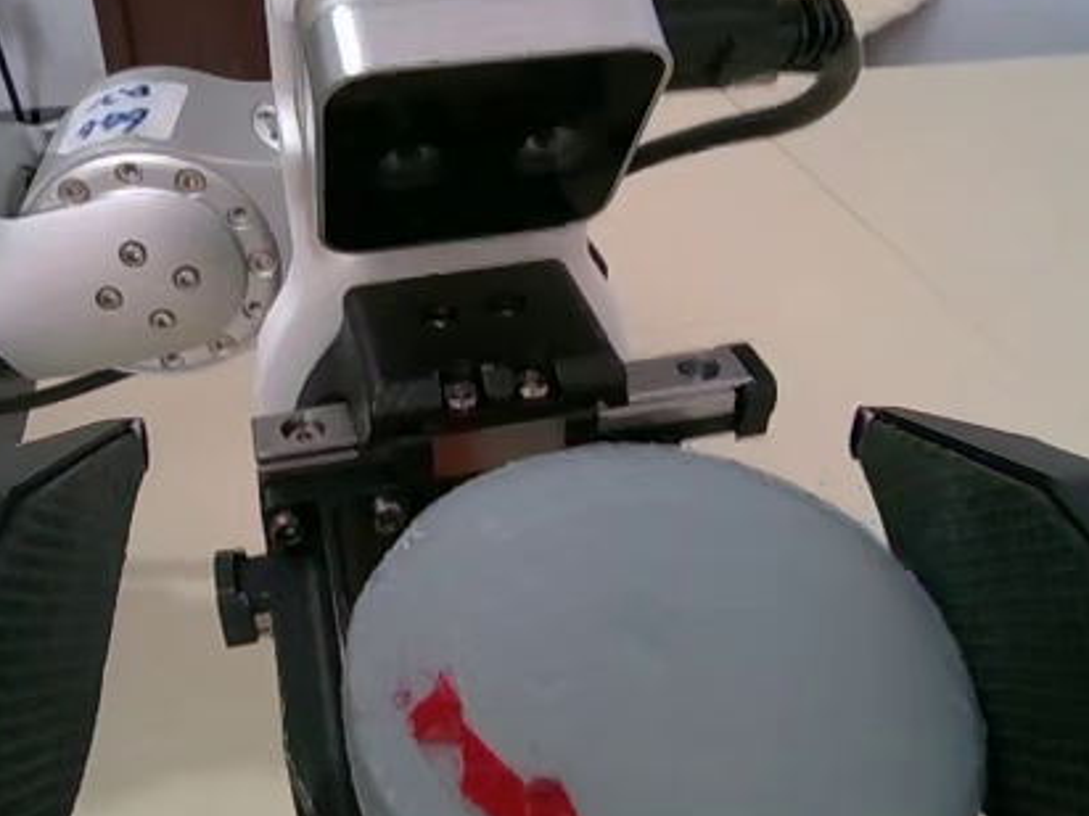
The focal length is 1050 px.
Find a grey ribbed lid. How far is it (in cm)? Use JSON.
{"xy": [664, 703], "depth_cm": 7.5}
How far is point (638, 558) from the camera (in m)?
0.086
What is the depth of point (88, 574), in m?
0.084
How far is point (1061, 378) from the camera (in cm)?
41.9
